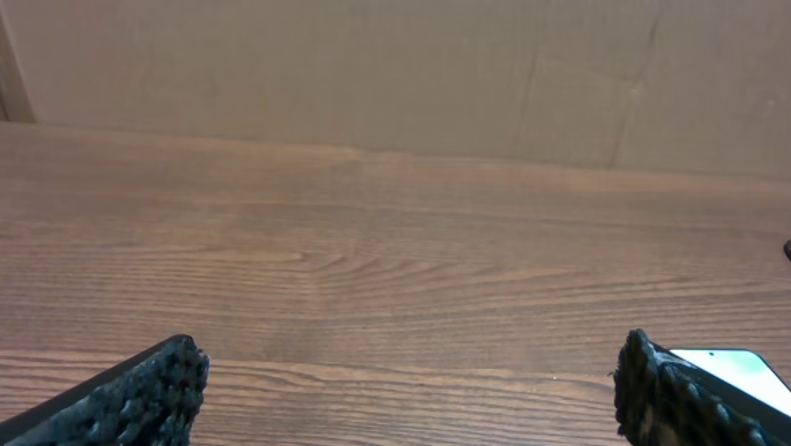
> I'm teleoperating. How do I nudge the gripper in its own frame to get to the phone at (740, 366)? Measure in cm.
right: 23.5, down: 17.1, forward: 15.9
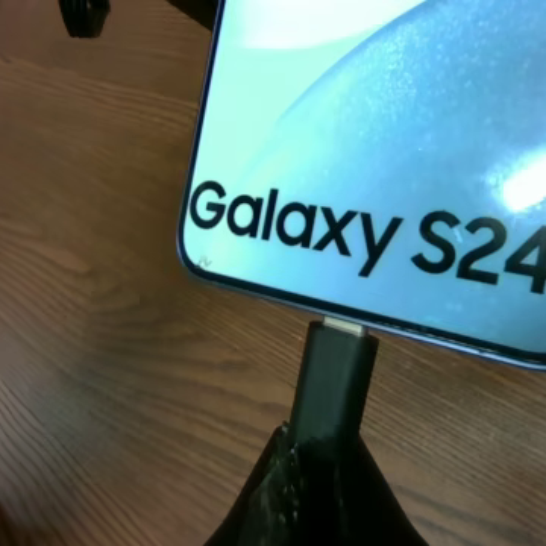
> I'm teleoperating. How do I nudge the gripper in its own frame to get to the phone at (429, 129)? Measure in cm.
right: 1.5, up: 6.0, forward: 0.3
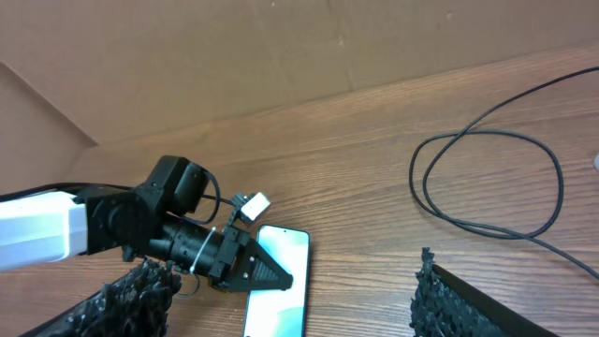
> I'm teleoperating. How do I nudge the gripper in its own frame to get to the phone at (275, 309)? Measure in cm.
left: 2.9, down: 25.7, forward: 20.7
